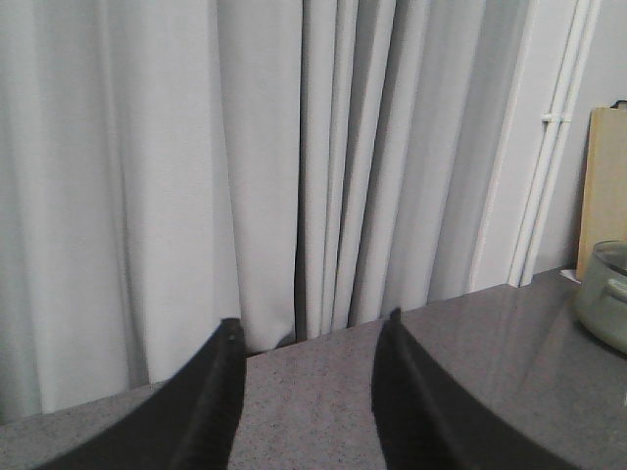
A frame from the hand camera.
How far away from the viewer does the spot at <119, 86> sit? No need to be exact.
49 centimetres.
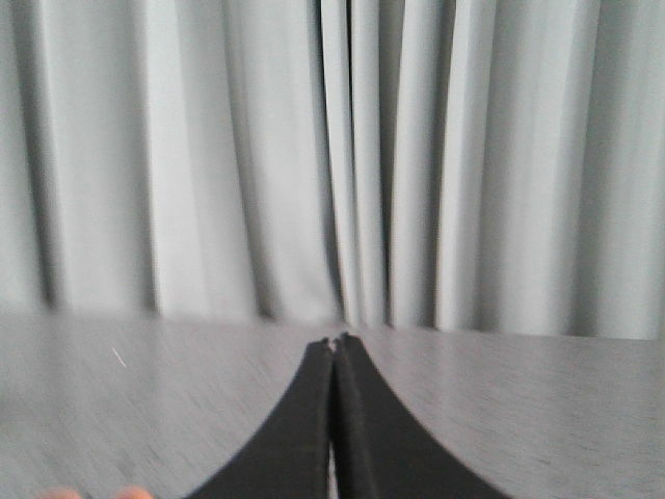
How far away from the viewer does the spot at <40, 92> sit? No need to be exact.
65 centimetres.
